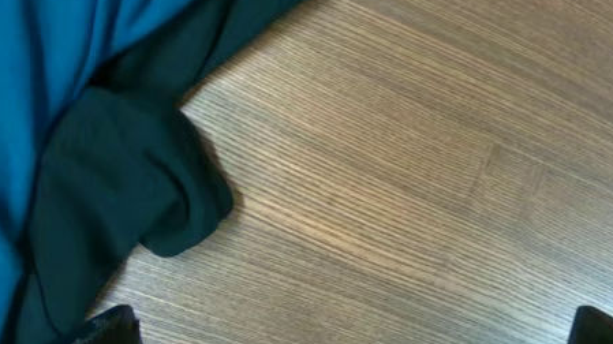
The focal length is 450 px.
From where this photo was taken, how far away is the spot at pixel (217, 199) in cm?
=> 21.8
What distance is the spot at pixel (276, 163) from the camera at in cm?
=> 24.7
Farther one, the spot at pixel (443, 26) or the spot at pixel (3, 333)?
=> spot at pixel (443, 26)
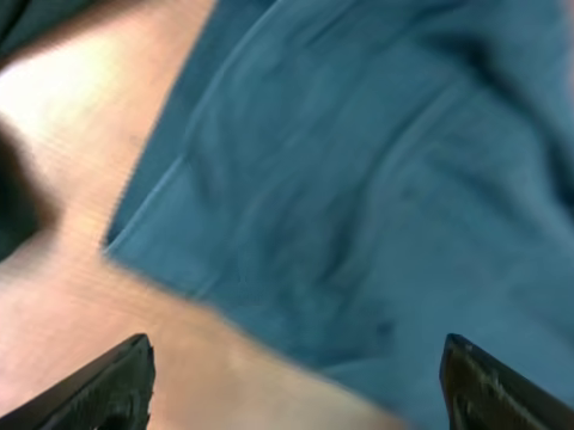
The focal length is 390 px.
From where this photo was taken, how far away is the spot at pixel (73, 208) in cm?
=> 17.3
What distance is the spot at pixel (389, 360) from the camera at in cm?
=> 23.1
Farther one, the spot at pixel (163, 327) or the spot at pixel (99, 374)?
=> spot at pixel (163, 327)
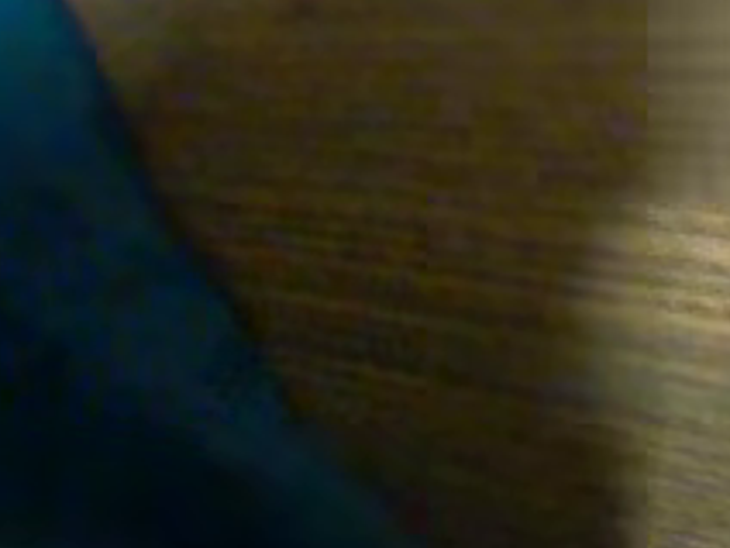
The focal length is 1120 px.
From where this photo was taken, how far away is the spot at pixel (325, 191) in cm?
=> 19.4
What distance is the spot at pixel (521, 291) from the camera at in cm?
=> 16.8
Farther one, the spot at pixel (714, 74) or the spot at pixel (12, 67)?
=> spot at pixel (12, 67)
